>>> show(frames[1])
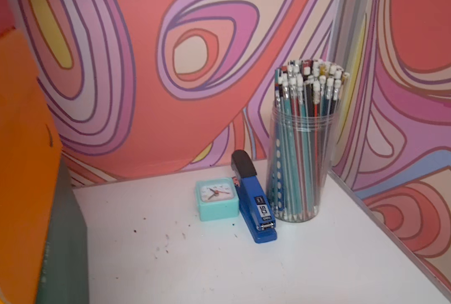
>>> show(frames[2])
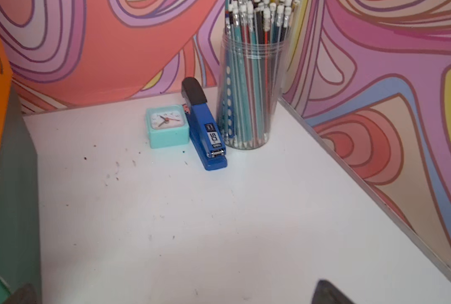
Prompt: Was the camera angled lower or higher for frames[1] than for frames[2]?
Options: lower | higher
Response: higher

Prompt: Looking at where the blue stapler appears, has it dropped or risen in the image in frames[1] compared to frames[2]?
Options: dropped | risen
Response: dropped

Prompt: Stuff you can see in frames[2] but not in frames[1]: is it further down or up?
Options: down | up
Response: down

